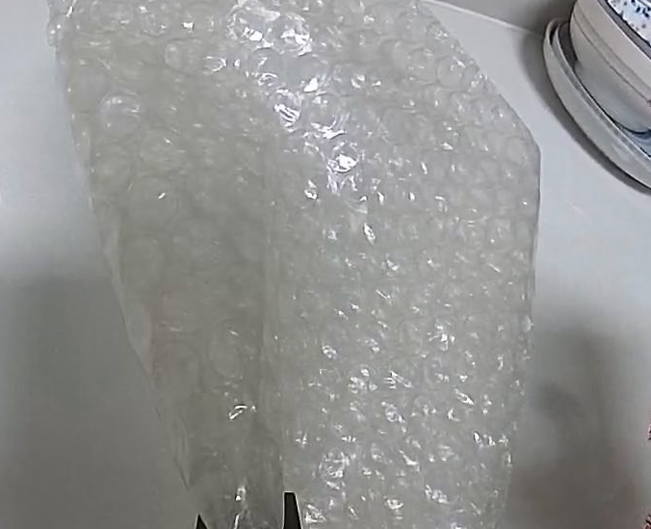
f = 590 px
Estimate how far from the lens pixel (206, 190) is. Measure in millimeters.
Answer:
137 millimeters
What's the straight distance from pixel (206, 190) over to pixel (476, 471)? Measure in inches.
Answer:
3.8 inches
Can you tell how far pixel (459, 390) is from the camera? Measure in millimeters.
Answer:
146 millimeters
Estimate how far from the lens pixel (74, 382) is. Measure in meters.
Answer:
0.226 meters
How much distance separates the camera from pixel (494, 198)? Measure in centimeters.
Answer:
16.6 centimeters
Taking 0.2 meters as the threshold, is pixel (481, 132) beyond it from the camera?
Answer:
nope
